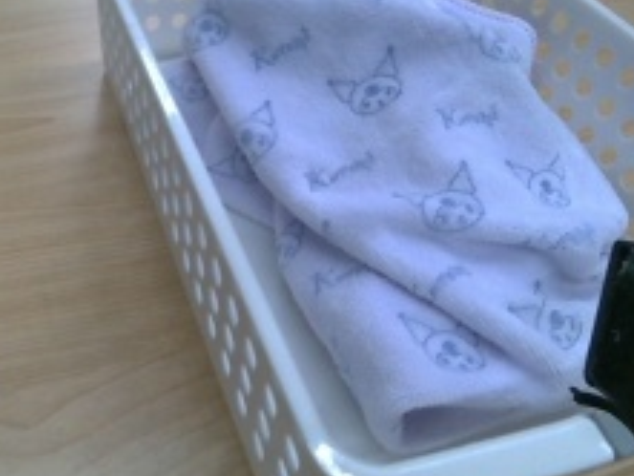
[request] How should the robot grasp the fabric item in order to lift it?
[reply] Pinch a raised fold gently, then lift slowly
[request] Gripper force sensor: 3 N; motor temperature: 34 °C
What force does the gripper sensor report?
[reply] 3 N
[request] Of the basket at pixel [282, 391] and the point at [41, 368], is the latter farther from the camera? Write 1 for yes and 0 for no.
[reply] 1
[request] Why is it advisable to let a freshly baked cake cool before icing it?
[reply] The heat of a warm cake would cause the icing to melt and slide off.
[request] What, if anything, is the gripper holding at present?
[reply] The gripper does not appear to be holding anything.
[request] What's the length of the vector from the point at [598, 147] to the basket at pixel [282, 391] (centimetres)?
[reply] 22.5
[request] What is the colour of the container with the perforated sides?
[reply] White
